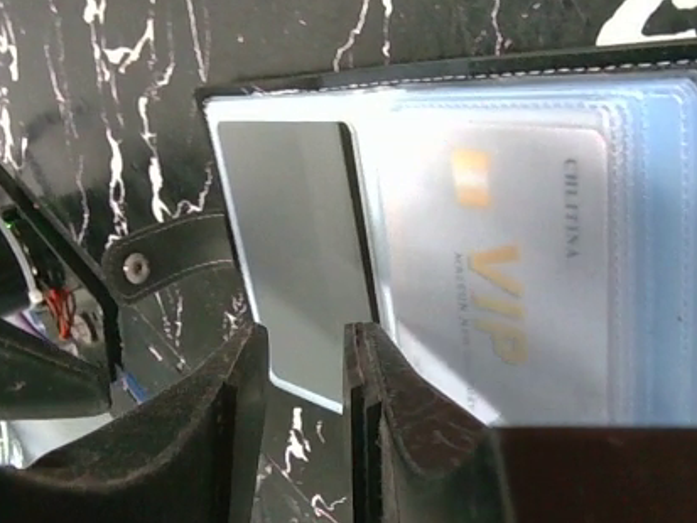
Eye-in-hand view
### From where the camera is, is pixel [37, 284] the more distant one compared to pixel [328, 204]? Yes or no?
Yes.

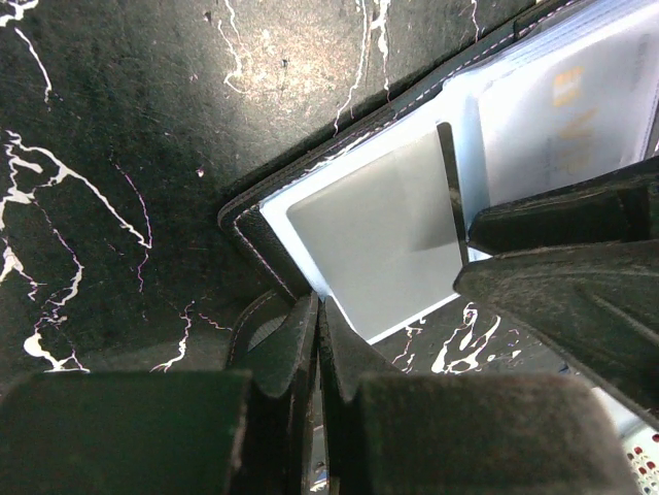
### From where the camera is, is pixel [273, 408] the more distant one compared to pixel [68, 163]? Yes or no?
No.

